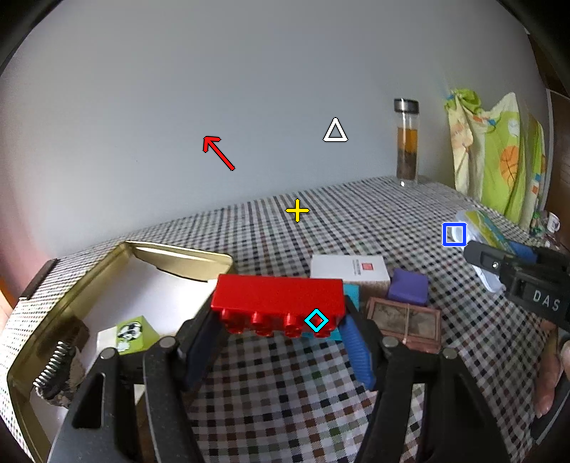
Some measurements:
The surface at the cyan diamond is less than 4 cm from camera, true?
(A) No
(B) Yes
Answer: (A) No
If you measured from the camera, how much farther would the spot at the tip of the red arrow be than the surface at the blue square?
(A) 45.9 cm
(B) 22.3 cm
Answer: (B) 22.3 cm
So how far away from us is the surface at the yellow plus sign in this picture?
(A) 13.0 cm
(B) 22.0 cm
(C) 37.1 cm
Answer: (C) 37.1 cm
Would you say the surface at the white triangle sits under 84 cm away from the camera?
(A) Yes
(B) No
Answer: (A) Yes
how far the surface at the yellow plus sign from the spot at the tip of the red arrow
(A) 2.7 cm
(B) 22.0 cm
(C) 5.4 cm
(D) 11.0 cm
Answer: (B) 22.0 cm
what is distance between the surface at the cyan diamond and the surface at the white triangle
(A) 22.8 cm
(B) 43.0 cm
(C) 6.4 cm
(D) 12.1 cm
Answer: (B) 43.0 cm
